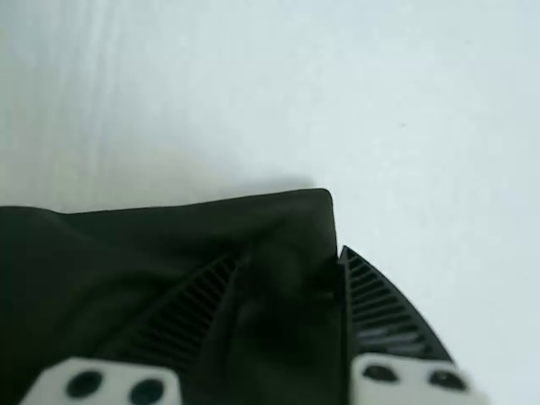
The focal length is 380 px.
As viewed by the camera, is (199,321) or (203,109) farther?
(203,109)

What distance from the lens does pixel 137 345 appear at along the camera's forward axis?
0.285ft

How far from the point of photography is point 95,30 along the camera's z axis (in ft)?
0.389

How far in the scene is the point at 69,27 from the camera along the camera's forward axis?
11.7 cm

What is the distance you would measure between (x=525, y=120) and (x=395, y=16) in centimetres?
6.6

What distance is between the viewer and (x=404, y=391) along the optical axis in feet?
0.232

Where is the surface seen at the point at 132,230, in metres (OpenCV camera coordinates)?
(-0.042, 0.009, 0.120)

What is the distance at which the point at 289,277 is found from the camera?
128mm

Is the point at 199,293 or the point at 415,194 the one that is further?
the point at 415,194

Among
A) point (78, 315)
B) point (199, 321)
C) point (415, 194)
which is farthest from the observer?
point (415, 194)

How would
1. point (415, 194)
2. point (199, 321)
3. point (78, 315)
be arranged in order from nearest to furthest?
1. point (199, 321)
2. point (78, 315)
3. point (415, 194)

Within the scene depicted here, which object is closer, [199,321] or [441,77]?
[199,321]

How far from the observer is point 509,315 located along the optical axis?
0.497ft

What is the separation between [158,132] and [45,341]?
71 mm

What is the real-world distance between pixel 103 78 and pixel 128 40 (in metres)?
0.014

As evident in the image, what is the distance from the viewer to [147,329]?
91 millimetres

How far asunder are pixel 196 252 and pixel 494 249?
11.4cm

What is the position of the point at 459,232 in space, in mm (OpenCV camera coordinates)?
(73, 11, 145)

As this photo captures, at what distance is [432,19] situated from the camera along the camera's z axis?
13.7 cm

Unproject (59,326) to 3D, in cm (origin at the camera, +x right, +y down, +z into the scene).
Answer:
(-6.3, 3.7, 11.6)

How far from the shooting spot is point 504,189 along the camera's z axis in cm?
14.7

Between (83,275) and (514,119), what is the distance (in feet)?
0.532

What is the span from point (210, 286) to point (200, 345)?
2.1 centimetres
